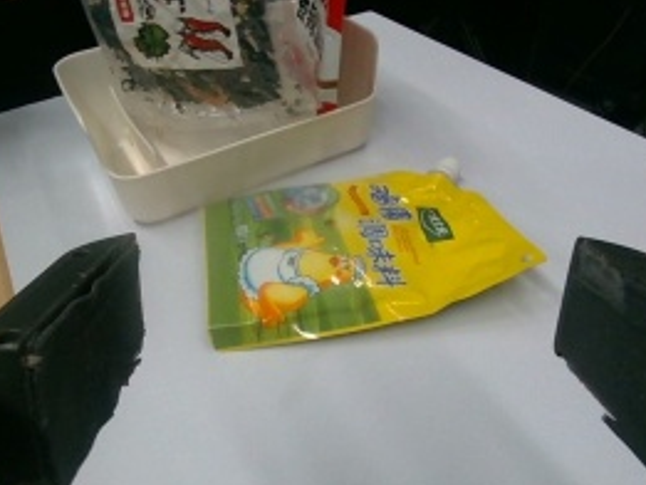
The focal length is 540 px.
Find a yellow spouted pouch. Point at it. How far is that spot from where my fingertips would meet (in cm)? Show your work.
Where the fingertips would meet: pixel (338, 283), depth ≈ 11.2 cm
Yellow spouted pouch: pixel (342, 258), depth ≈ 33.7 cm
Ahead = object depth - fingertip depth = 33.7 - 11.2 = 22.5 cm
Right of the fingertips ≈ 2.1 cm
Down from the fingertips ≈ 0.1 cm
Straight-line distance = √(ahead² + right² + down²) = √(22.5² + 2.1² + 0.1²) = 22.6 cm
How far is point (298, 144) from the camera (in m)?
0.419
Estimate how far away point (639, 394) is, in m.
0.073
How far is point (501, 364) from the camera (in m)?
0.295
